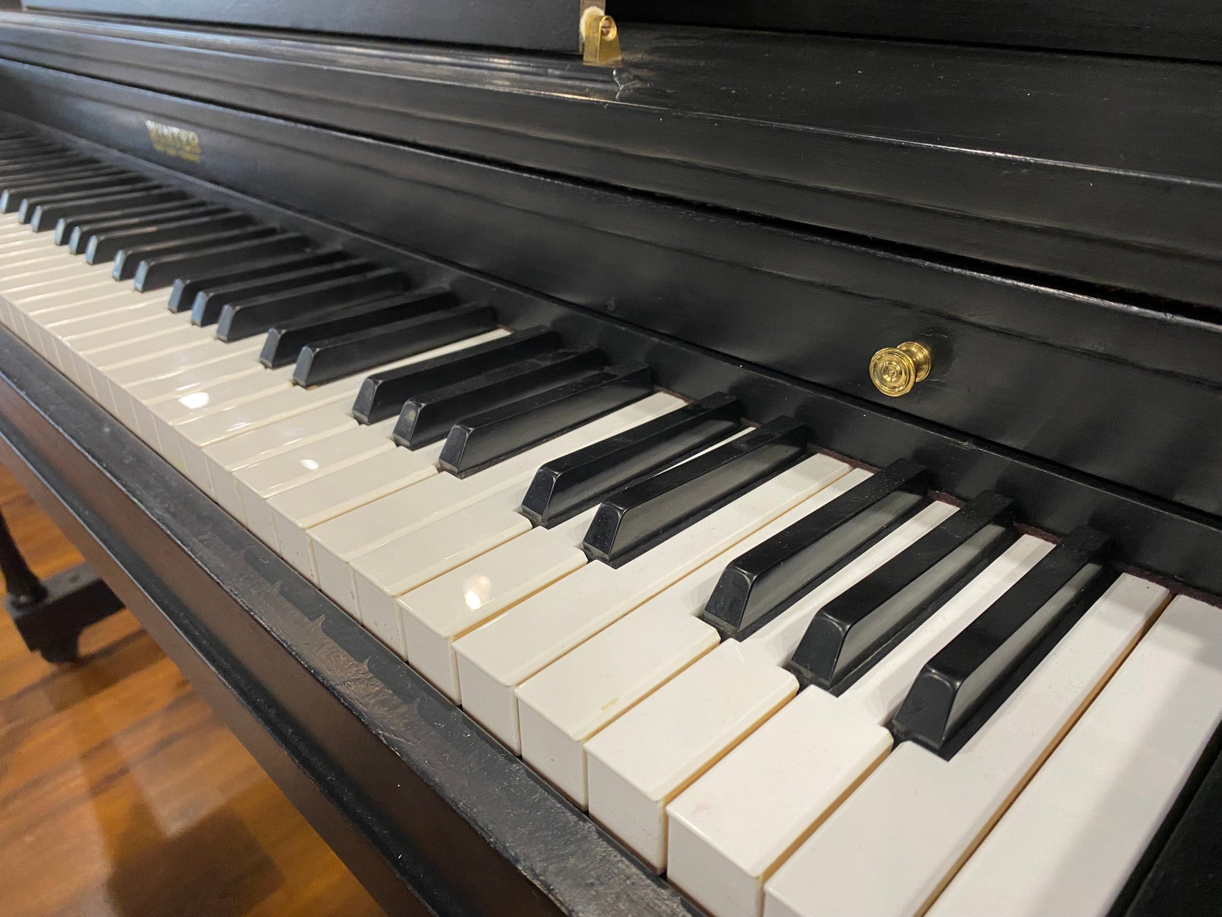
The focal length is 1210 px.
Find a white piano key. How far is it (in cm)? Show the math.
Position in the image: (611, 598)
Endpoints: (465, 689), (831, 458)
Apparent size = √((831 - 465)² + (689 - 458)²) = 433 px
True size ≈ 11.8 cm
Distance = focal length · true size / apparent size = 1210 · 11.8 / 433 = 33.0 cm
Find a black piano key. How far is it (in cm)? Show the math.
Position in the image: (692, 490)
Endpoints: (584, 547), (807, 429)
Apparent size = √((807 - 584)² + (547 - 429)²) = 252 px
True size ≈ 7.7 cm
Distance = focal length · true size / apparent size = 1210 · 7.7 / 252 = 37.0 cm
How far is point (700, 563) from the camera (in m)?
0.35
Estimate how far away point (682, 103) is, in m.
0.38
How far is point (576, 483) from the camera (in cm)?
37.8
